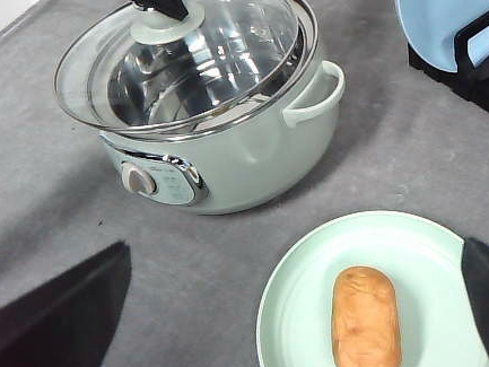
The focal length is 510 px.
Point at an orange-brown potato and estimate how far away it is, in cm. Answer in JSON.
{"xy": [366, 324], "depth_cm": 37.9}
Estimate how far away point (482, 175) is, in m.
0.505
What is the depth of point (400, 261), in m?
0.457
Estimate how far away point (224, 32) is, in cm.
59.1
